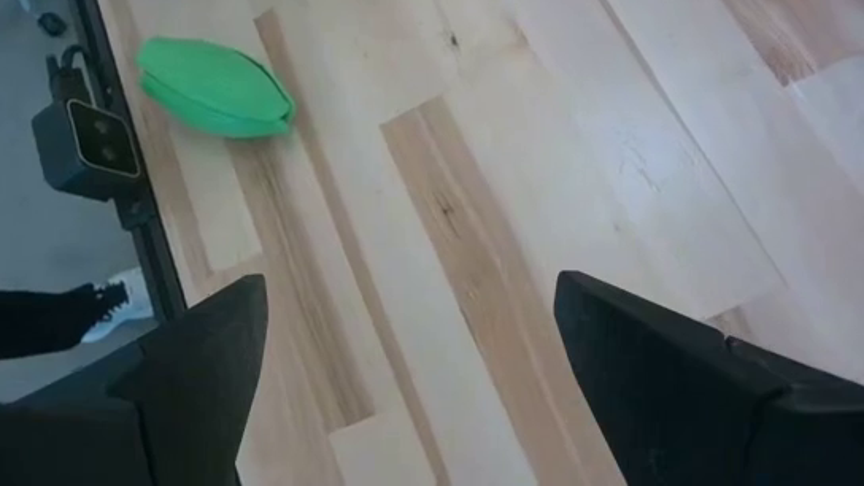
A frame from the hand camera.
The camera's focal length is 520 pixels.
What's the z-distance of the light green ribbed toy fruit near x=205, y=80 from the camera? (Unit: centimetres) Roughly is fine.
27 centimetres

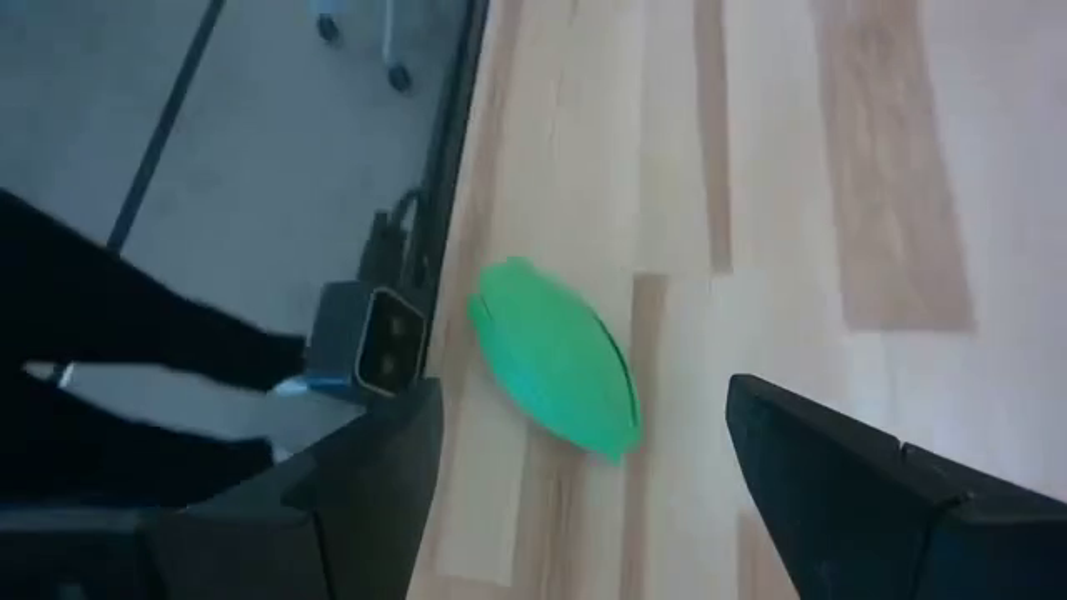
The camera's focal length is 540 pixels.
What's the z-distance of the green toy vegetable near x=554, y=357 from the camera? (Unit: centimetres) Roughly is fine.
21 centimetres

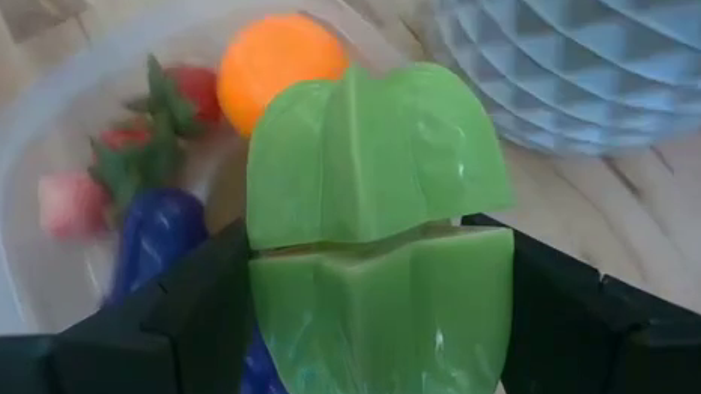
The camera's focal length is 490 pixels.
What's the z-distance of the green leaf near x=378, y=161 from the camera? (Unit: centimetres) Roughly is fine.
8 centimetres

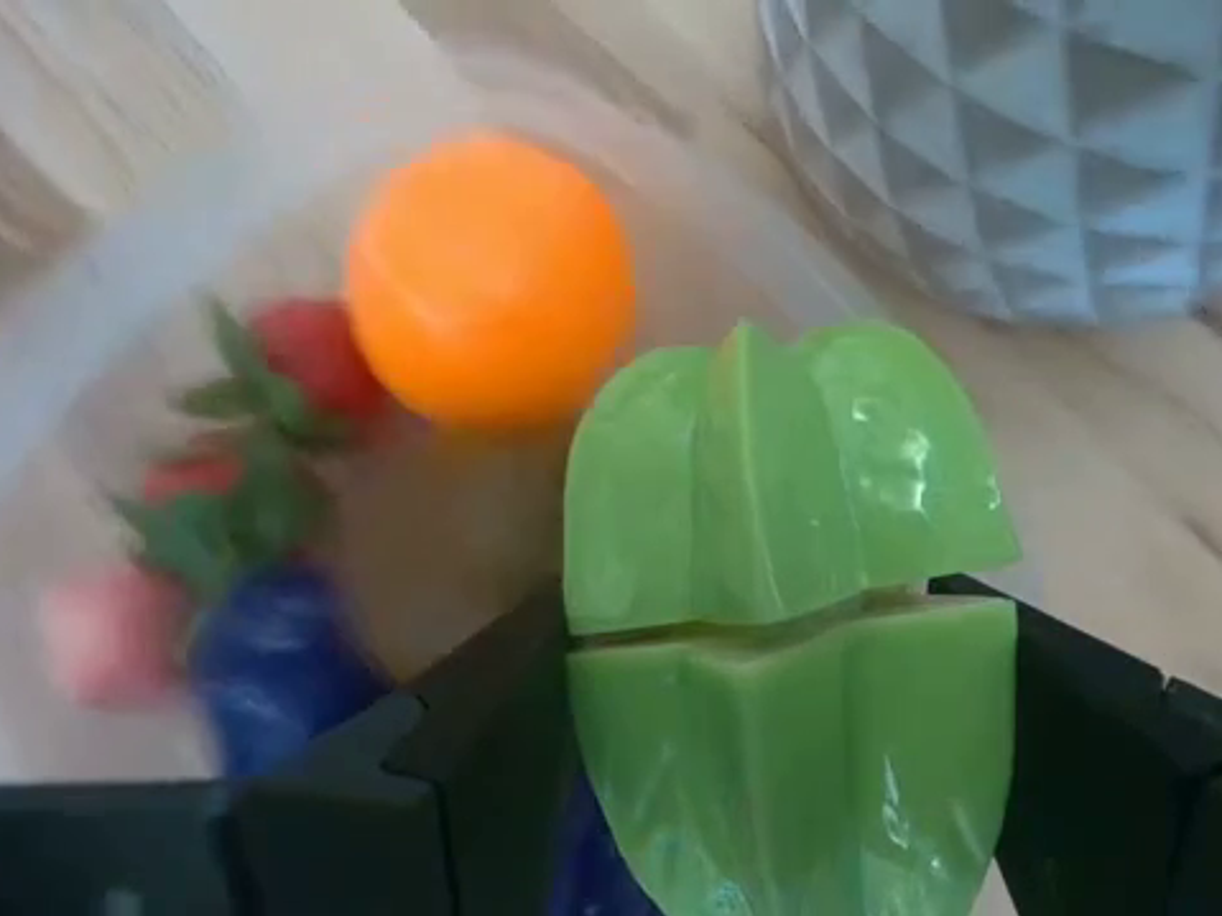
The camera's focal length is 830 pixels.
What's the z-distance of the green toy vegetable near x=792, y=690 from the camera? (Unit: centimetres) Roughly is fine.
8 centimetres

